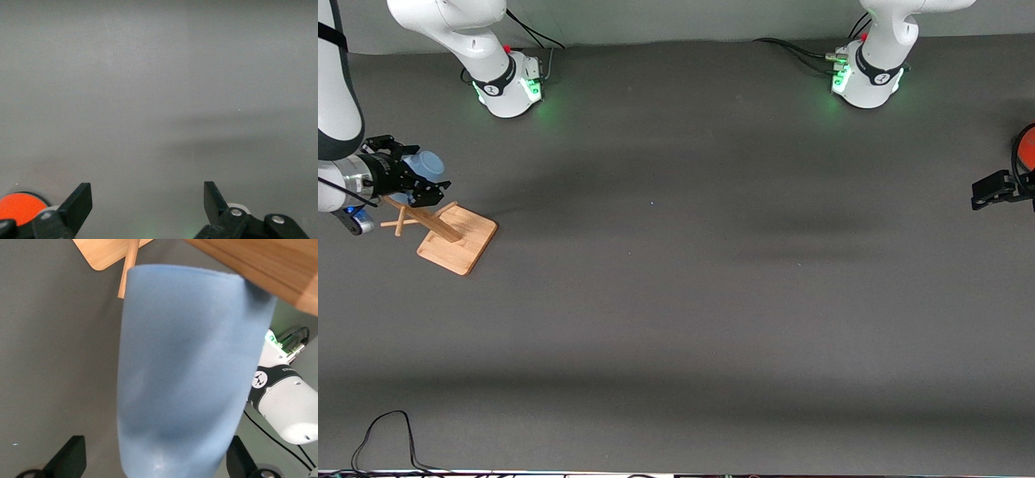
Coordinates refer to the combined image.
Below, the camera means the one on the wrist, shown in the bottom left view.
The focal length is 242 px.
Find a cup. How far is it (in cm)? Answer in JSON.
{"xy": [184, 389], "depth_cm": 10.0}
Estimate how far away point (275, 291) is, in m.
0.081
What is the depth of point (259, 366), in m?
0.516
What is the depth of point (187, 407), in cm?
10.3
